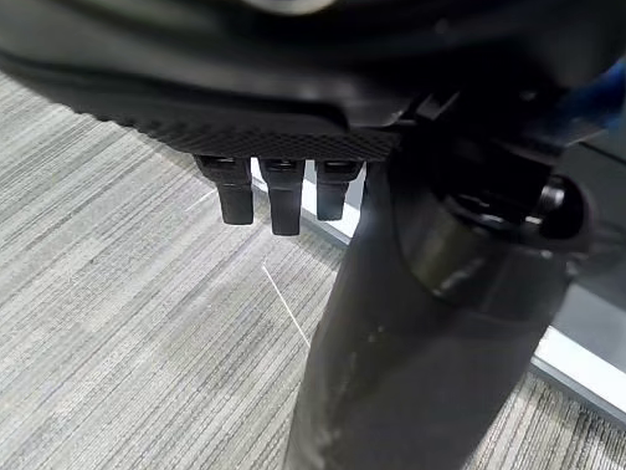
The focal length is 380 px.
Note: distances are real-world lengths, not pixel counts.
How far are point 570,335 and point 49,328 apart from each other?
632 mm

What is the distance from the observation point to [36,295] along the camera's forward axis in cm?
54.0

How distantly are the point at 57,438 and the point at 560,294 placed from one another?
56.1 centimetres

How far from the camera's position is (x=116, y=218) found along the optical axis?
0.61 m

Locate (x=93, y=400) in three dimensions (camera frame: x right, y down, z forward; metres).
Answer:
(-0.264, 0.199, 0.468)

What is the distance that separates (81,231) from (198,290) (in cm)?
21.9

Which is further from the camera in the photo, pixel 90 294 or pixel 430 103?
pixel 90 294

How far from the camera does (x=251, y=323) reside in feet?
1.68

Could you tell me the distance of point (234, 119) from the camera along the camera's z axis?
0.06m

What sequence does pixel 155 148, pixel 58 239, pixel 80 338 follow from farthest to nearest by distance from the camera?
pixel 155 148, pixel 58 239, pixel 80 338

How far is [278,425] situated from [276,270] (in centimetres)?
20.1

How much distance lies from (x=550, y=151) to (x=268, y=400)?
1.532 ft

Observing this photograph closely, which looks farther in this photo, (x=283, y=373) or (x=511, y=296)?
(x=283, y=373)

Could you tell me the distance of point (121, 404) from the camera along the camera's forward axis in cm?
46.6

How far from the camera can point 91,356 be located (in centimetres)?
49.5

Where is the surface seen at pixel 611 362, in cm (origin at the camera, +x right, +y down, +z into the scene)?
(30.1, 12.8, 36.9)

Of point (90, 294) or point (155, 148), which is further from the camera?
point (155, 148)

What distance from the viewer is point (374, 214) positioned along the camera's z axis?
61 mm

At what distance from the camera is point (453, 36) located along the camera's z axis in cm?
4.7

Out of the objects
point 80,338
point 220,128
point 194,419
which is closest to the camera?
point 220,128

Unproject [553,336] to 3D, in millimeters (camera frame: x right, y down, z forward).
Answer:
(251, 106, 385)

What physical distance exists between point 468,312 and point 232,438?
1.534ft

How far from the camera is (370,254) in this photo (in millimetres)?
59
